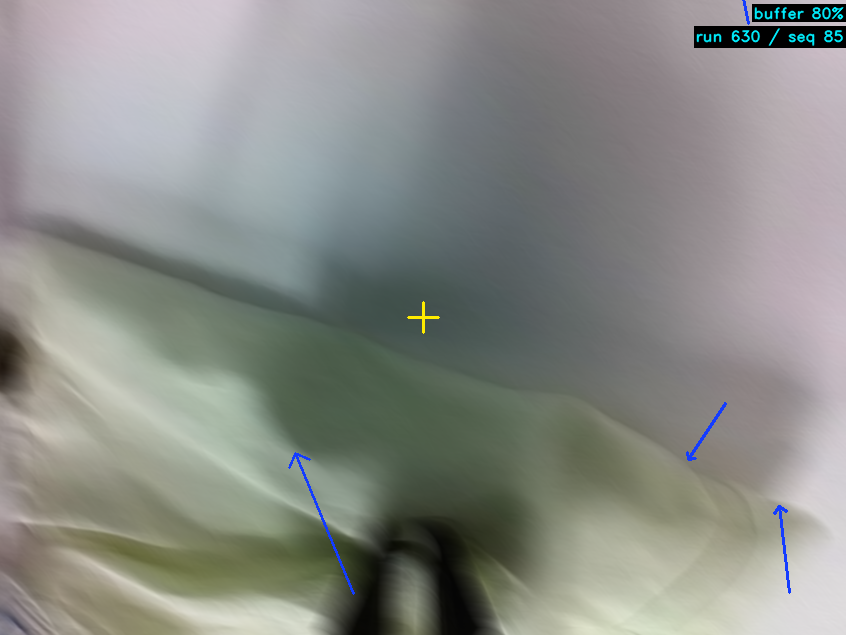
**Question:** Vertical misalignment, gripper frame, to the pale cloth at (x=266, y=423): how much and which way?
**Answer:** 29 millimetres up.

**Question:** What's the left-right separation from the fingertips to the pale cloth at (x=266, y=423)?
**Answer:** 30 millimetres to the left.

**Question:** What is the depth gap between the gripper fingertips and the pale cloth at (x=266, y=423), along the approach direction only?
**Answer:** 10 millimetres.

